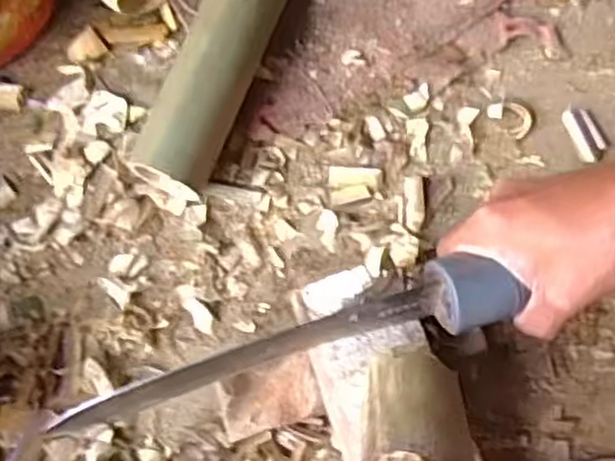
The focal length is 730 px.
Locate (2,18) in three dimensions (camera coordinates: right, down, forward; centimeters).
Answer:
(-20.5, -14.2, 47.8)

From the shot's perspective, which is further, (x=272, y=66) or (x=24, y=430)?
(x=272, y=66)

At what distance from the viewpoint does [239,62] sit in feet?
1.593

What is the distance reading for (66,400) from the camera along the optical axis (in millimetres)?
458

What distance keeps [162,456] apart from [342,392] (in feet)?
0.447

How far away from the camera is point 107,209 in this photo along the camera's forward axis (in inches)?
19.54

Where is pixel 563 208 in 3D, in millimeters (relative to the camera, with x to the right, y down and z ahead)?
(125, -11, 365)

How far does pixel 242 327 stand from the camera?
486 mm

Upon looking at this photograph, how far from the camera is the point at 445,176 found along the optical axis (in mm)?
516

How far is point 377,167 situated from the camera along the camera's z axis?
515mm

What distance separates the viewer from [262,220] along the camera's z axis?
0.504 metres

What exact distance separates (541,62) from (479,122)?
0.219 feet

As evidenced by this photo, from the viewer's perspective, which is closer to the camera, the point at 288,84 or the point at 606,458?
the point at 606,458

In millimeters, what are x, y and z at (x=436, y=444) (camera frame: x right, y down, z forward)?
(55, 92, 317)

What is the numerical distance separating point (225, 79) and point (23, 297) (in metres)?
0.199

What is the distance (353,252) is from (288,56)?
0.150m

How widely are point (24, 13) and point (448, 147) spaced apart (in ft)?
1.017

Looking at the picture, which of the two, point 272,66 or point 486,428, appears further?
point 272,66

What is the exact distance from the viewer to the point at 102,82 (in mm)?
525

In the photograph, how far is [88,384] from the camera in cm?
45.7

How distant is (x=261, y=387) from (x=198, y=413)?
53 millimetres
